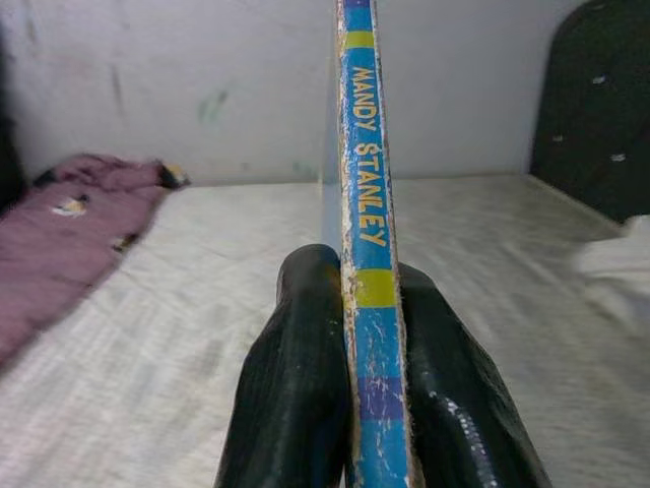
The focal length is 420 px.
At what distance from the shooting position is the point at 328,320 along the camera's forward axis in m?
0.065

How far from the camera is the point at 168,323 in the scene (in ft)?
2.436

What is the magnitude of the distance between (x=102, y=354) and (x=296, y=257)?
716 millimetres

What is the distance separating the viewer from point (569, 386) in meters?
0.582

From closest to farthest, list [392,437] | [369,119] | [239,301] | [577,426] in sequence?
[392,437] < [369,119] < [577,426] < [239,301]

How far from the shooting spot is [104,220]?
1109 millimetres

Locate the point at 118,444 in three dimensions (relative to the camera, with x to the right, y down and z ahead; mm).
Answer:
(-264, 259, 518)

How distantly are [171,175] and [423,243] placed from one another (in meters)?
0.896

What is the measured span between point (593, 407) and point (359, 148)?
2.088 ft

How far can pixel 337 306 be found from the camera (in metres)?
0.068

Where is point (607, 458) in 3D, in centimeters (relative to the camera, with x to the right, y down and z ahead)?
(33.1, 25.6, 48.1)

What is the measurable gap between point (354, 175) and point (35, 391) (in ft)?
2.381

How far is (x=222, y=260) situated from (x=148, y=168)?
60.0cm

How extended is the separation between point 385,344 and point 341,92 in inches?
2.14

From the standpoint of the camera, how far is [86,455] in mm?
505

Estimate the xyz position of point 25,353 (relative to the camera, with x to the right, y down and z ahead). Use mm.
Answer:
(-502, 188, 683)

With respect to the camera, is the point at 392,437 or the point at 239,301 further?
the point at 239,301

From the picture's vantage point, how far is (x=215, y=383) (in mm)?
607

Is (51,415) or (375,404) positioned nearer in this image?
(375,404)

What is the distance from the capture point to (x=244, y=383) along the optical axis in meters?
0.063

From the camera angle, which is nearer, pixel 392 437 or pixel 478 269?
pixel 392 437

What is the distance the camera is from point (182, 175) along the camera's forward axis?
1.445m

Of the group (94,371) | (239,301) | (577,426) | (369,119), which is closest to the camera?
(369,119)
